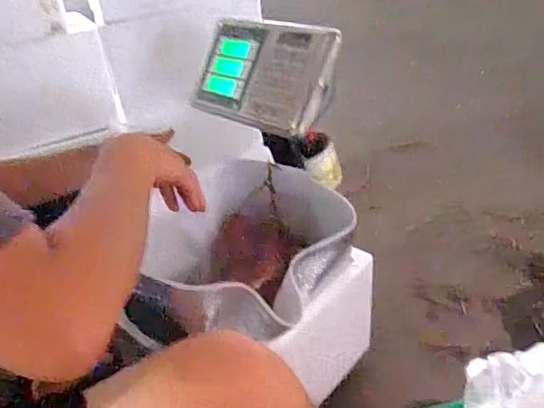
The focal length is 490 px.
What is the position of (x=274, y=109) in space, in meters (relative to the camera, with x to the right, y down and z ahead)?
(0.003, -0.136, 0.704)

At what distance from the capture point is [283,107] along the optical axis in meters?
0.691

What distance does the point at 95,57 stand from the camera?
1048 millimetres

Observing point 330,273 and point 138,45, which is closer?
point 330,273

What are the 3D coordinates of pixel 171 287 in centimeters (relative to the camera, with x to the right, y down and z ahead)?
(-12.2, 10.1, 59.4)

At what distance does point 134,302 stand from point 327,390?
0.396m

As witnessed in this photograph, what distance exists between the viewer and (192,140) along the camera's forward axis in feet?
3.911

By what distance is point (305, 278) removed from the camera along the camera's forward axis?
27.75 inches

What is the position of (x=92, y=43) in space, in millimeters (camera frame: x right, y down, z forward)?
(-382, -341, 1036)

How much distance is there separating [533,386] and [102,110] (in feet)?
3.152

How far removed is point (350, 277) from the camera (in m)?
0.802

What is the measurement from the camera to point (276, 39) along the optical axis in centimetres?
70.8

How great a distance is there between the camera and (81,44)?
3.327 feet

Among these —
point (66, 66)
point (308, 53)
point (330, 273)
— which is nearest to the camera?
point (308, 53)

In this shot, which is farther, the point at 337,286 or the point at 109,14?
the point at 109,14

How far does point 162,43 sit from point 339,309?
27.75 inches

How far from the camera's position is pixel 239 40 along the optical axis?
75.7 cm

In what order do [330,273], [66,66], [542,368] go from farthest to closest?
1. [66,66]
2. [330,273]
3. [542,368]

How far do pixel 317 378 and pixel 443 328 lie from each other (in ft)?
1.712

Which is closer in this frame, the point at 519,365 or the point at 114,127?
the point at 519,365

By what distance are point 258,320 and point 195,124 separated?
2.183 ft

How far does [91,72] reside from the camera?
1052 millimetres

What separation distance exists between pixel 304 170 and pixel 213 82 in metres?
0.212
